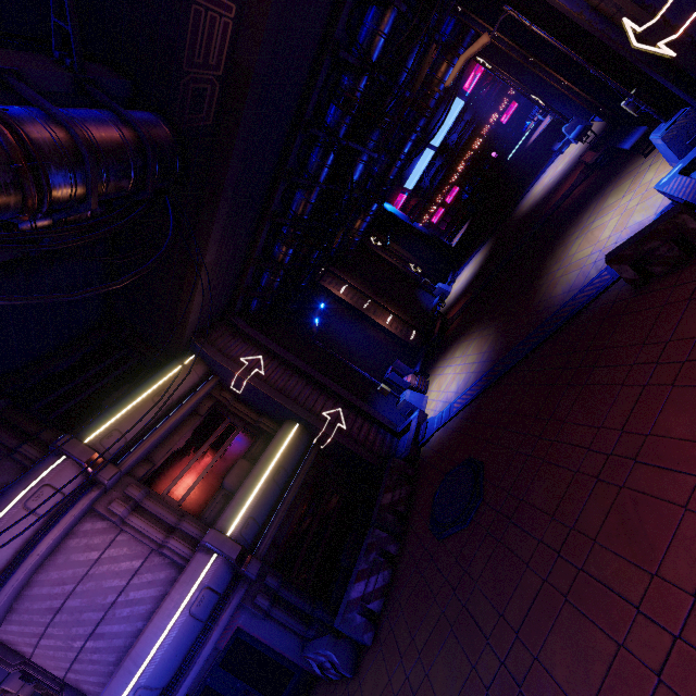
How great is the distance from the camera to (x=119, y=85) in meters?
8.19

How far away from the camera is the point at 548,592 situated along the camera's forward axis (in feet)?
16.9

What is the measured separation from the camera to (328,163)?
38.4ft

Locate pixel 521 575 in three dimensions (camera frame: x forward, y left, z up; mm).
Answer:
(5719, -2850, -3744)

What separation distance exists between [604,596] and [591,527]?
3.04 ft

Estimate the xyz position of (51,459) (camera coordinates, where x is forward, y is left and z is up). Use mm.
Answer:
(8945, 7617, -2865)

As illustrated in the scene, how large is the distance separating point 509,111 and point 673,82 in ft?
157

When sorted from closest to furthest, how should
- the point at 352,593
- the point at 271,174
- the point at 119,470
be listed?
1. the point at 352,593
2. the point at 119,470
3. the point at 271,174

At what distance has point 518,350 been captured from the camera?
10.4 meters

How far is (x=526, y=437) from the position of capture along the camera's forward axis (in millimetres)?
7715

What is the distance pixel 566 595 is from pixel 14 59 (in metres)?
12.9

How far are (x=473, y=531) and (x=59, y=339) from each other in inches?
553

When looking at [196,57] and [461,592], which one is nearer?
[461,592]

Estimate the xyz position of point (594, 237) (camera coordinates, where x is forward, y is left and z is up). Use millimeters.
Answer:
(10531, -7454, 3340)

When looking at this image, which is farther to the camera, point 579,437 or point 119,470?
point 119,470

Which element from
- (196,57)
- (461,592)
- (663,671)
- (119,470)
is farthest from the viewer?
(119,470)

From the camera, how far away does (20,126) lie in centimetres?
580

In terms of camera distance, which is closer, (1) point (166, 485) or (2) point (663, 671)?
(2) point (663, 671)

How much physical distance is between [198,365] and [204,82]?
342 inches

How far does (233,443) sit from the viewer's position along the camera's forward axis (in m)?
12.8

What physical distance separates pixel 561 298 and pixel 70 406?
15.4 m

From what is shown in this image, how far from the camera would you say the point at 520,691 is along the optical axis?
466cm

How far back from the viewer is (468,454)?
9539 mm
